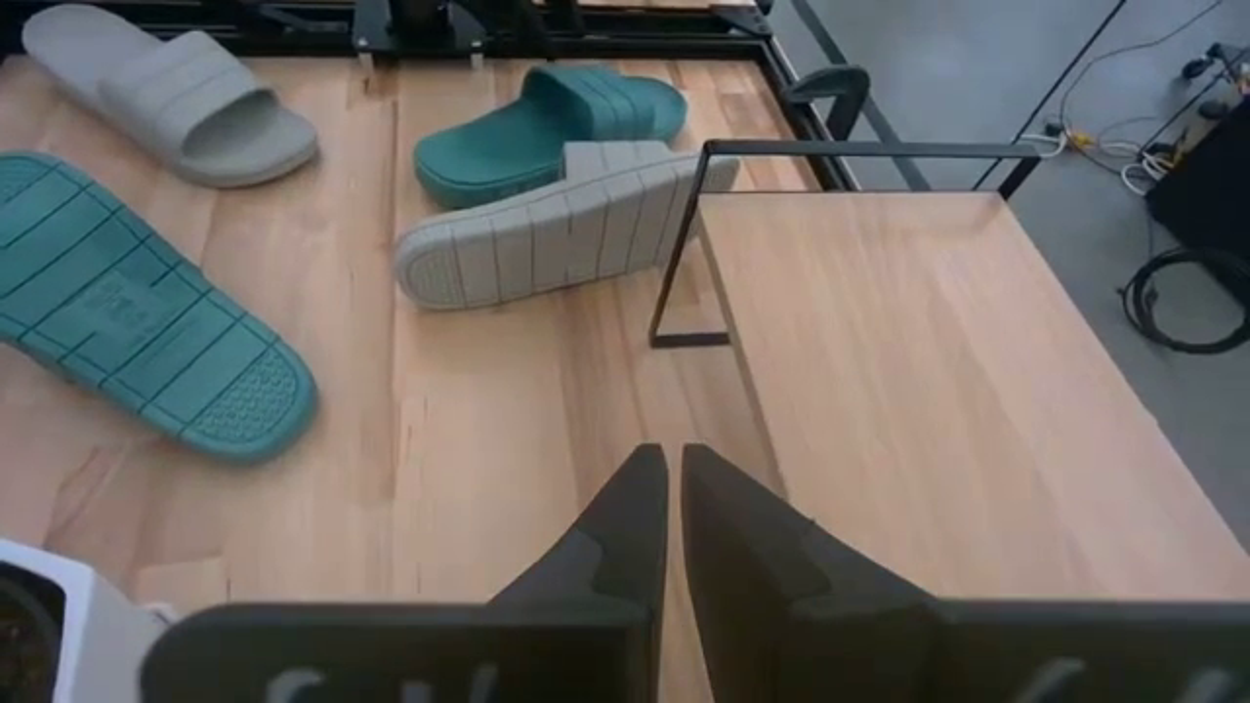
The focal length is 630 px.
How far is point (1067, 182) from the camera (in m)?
2.029
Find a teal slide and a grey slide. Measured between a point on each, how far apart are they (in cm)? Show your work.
Teal slide: at (114, 313), depth: about 37.1 cm
Grey slide: at (170, 88), depth: about 49.0 cm
Offset across the image: about 19.1 cm
Depth offset = 49.0 - 37.1 = 11.9 cm
Total distance = sqrt(offset across the image^2 + depth offset^2) = sqrt(19.1^2 + 11.9^2) = 22.5 cm
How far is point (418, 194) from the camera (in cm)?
53.6
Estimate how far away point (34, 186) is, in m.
0.388
